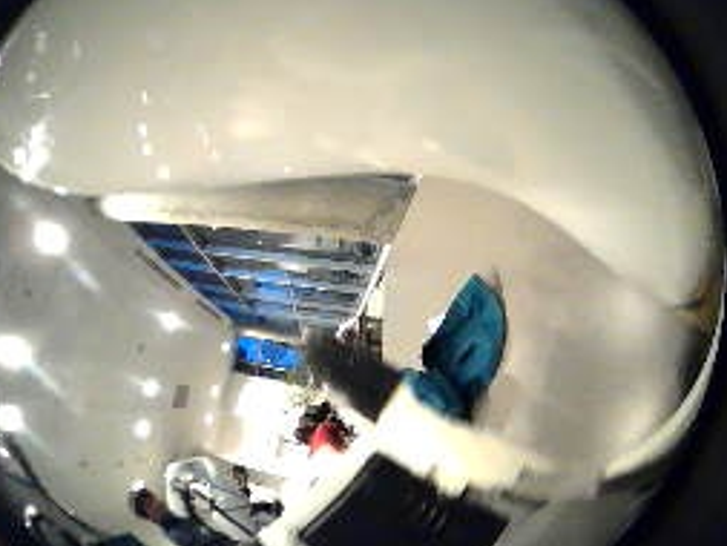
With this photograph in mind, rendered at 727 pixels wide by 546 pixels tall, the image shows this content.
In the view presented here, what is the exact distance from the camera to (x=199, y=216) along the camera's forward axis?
5.215 ft

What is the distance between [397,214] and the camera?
5.589 feet

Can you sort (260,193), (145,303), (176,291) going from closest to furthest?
(260,193) → (145,303) → (176,291)

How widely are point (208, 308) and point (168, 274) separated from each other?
1648mm

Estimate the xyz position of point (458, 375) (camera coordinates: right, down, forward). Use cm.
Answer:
(14.7, 15.4, 30.5)

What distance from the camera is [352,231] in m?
1.77

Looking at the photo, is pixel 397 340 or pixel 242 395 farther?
pixel 242 395

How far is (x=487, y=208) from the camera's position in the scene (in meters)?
0.32

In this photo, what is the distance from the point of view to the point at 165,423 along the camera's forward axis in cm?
261.4

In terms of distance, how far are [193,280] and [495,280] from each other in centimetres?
560.7

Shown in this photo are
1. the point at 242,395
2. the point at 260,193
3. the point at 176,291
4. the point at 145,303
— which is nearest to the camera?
the point at 260,193

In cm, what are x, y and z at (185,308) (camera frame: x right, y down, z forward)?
(-377.0, 82.0, 368.6)

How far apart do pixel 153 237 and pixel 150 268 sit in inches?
26.68

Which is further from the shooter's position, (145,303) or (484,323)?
(145,303)

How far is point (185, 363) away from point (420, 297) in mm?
5329

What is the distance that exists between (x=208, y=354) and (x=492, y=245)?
6.15m

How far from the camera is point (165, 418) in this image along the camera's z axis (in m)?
2.66

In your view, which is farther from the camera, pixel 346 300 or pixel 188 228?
pixel 346 300

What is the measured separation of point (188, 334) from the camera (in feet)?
12.27

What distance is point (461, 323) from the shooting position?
0.32 meters

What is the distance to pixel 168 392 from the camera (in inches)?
114.29

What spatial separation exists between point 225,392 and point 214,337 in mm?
1735

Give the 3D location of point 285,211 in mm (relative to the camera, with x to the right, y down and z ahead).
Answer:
(-612, -498, 1628)
